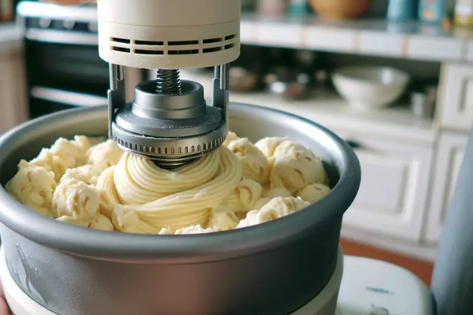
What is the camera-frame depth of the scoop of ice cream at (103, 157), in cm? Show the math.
Edges: (87, 163), (120, 148)
Physical span across the line of sight ≈ 3.8 cm
Apparent span = sqrt((120 - 87)^2 + (163 - 148)^2) = 36 px
Focal length ≈ 530 px
Distance = focal length * physical span / apparent span = 530 * 3.8 / 36 = 55.9 cm
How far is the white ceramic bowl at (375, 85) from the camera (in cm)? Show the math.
Edges: (331, 79), (409, 79)
Physical span across the line of sight ≈ 28.3 cm
Apparent span = 409 - 331 = 78 px
Distance = focal length * physical span / apparent span = 530 * 28.3 / 78 = 192.3 cm
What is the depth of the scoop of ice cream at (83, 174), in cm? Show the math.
Edges: (60, 182), (102, 170)
Physical span across the line of sight ≈ 4.4 cm
Apparent span = sqrt((102 - 60)^2 + (182 - 170)^2) = 44 px
Distance = focal length * physical span / apparent span = 530 * 4.4 / 44 = 53.0 cm
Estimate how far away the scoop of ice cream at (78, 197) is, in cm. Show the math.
Edges: (52, 200), (100, 200)
Physical span across the line of sight ≈ 4.0 cm
Apparent span = 100 - 52 = 48 px
Distance = focal length * physical span / apparent span = 530 * 4.0 / 48 = 44.2 cm
